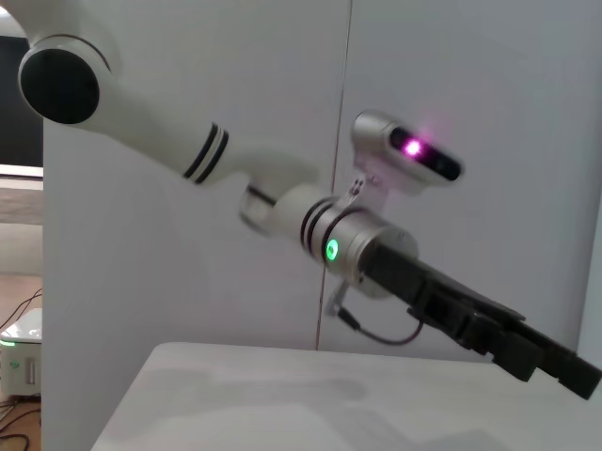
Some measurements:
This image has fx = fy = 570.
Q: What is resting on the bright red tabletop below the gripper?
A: The tabletop is white, not red, and nothing is resting on the part in view.
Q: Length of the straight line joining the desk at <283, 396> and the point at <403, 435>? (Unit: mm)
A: 139
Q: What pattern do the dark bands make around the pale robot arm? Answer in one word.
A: Stripes
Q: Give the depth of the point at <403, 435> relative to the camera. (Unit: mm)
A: 590
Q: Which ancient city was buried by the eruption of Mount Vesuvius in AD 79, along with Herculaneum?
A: Pompeii
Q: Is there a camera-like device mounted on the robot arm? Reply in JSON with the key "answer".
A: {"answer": "yes"}
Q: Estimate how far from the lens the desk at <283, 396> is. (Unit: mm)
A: 644
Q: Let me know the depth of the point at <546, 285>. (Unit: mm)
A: 798
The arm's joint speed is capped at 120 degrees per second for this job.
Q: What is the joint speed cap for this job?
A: 120 degrees per second
